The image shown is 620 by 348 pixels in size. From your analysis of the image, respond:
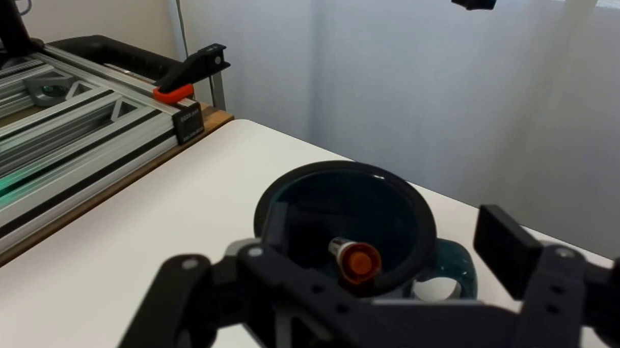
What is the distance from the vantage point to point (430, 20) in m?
0.883

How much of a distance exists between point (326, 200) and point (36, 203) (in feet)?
0.770

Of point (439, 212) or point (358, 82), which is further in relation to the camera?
point (358, 82)

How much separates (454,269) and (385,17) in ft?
2.830

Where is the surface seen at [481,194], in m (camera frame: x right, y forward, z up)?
(0.481, 1.044, -0.057)

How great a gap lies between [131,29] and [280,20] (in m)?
0.566

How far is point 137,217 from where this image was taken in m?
0.329

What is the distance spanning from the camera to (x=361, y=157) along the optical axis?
1206mm

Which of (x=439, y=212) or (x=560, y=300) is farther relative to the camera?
(x=439, y=212)

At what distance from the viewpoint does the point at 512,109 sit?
2.908ft

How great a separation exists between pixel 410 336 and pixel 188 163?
348 mm

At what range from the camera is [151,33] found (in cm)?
136.6

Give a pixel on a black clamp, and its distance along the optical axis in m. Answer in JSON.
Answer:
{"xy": [197, 67], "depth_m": 0.436}

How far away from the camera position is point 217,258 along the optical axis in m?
0.299

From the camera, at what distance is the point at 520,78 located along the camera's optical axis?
84.3 centimetres

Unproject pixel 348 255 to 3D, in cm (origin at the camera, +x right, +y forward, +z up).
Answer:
(1.8, 17.3, -3.8)

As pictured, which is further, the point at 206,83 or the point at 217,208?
the point at 206,83

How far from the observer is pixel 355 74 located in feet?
3.486
